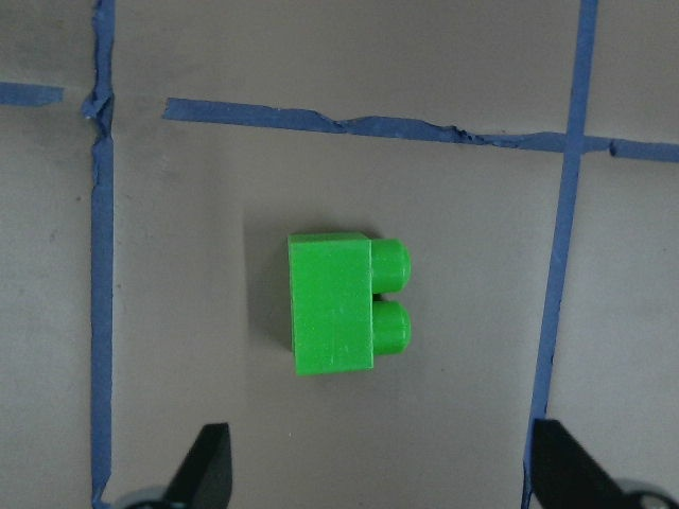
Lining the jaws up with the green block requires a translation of 1.2 centimeters to the left and 1.7 centimeters up.
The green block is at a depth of 22.7 centimeters.
